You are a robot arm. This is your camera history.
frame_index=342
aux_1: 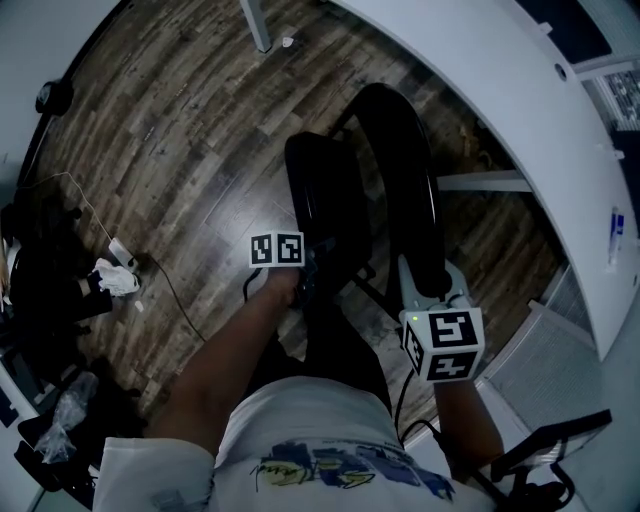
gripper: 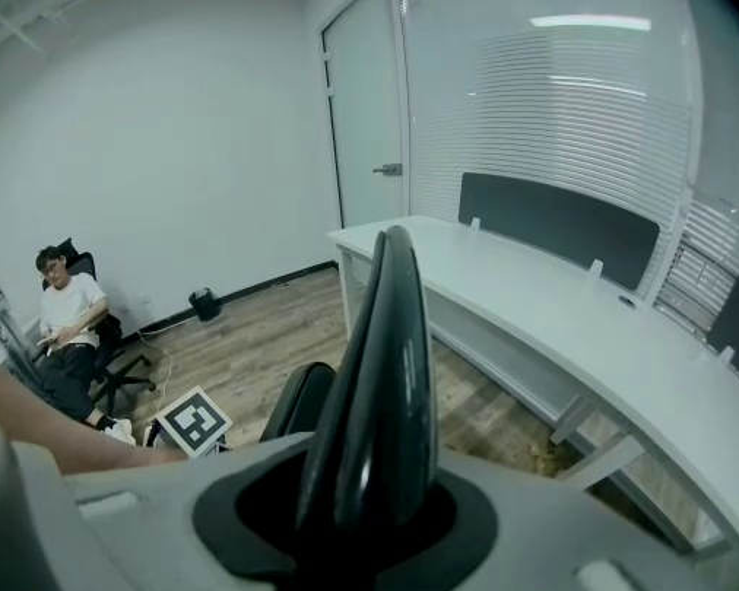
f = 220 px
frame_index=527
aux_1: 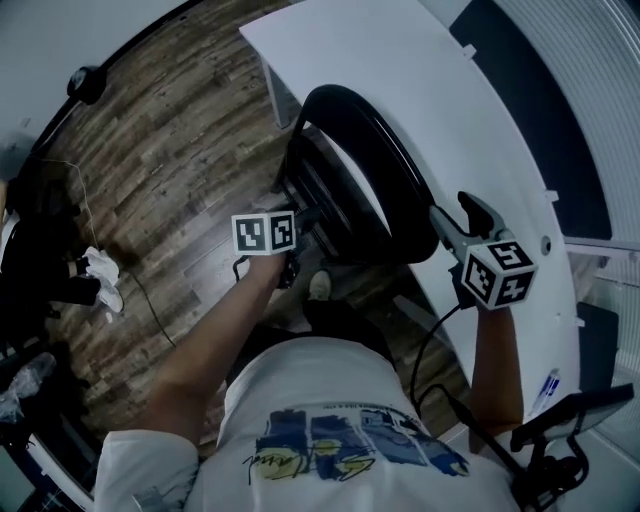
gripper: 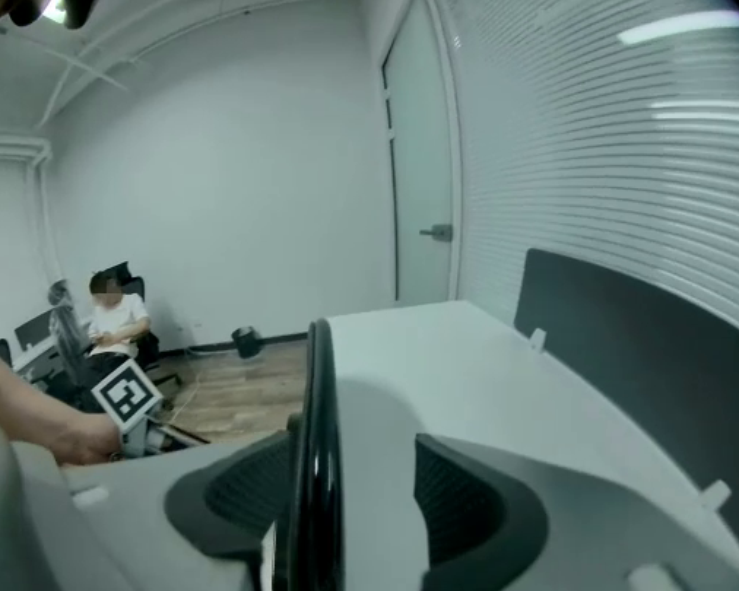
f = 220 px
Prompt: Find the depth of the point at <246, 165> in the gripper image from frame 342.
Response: 160.8 centimeters

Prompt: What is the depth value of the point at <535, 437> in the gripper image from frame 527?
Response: 27.7 centimeters

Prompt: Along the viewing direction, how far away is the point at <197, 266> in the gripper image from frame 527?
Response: 172.9 centimeters

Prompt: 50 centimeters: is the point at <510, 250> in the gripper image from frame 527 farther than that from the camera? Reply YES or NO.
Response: YES

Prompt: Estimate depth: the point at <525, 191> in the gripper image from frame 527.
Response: 54.8 centimeters

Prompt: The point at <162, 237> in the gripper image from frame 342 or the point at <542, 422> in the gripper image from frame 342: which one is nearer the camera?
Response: the point at <542, 422> in the gripper image from frame 342

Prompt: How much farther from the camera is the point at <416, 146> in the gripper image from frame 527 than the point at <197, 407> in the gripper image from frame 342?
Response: 99.3 centimeters

